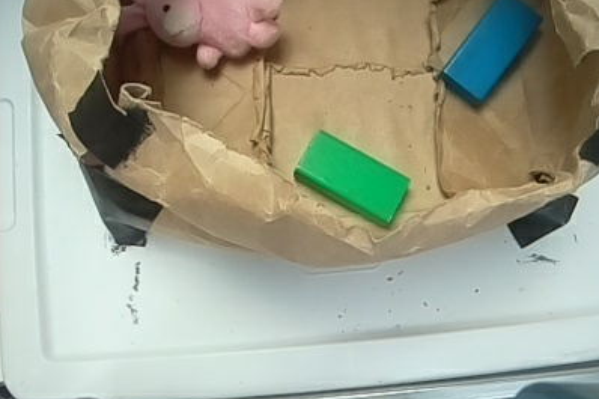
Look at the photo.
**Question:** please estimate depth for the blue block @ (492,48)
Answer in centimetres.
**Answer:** 28.0 centimetres

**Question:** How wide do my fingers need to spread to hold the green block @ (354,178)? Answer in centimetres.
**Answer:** 3.3 centimetres

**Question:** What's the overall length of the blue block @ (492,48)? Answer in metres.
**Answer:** 0.066 metres

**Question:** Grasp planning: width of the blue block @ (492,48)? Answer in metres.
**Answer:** 0.029 metres

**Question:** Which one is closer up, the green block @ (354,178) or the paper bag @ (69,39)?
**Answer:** the paper bag

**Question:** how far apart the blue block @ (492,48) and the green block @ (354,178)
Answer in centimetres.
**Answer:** 11.0 centimetres

